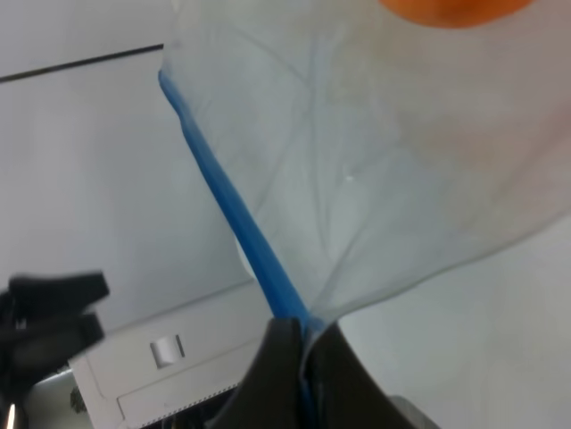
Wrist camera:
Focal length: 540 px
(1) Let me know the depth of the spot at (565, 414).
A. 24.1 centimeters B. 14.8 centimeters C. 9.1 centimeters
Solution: A. 24.1 centimeters
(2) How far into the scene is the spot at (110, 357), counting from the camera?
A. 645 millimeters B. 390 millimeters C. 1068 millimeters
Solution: C. 1068 millimeters
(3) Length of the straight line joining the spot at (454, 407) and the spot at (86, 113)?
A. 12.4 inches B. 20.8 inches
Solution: B. 20.8 inches
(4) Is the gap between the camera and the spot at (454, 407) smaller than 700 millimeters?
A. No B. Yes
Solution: B. Yes
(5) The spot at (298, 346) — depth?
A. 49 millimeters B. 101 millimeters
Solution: B. 101 millimeters
